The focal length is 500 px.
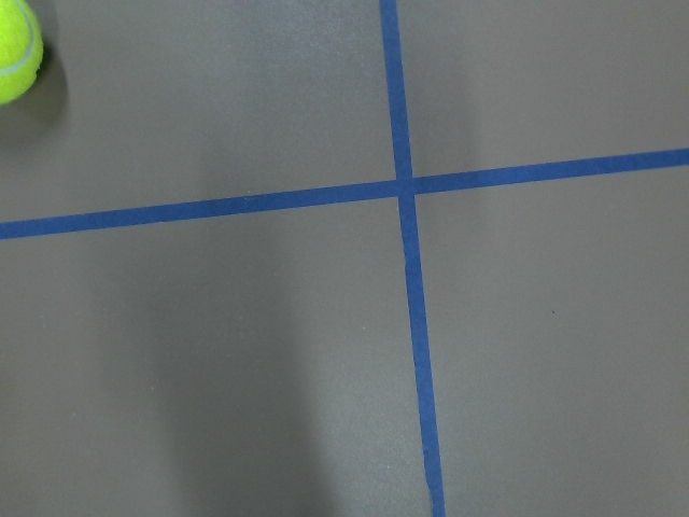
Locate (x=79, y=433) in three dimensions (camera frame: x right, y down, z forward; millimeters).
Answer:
(-165, 110, 307)

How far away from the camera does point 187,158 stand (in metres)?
0.298

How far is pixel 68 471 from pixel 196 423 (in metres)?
0.086

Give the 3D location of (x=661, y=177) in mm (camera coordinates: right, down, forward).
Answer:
(191, -48, 298)

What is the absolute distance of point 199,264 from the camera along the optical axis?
0.302 meters

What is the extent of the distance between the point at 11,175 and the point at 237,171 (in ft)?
0.448

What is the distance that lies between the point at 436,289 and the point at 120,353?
0.649ft

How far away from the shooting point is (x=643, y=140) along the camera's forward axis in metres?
0.297

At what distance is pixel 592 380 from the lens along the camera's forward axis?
30.5 centimetres

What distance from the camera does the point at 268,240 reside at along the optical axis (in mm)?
301

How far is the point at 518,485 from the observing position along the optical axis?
1.015 ft

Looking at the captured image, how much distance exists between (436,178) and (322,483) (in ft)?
0.659

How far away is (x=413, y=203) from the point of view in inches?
11.80

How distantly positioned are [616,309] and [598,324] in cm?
1.4

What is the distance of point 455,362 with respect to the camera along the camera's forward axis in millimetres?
305

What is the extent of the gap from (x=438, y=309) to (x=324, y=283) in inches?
2.81

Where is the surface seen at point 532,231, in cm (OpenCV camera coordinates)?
(11.3, -1.5, 30.0)

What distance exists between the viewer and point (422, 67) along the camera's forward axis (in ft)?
0.967
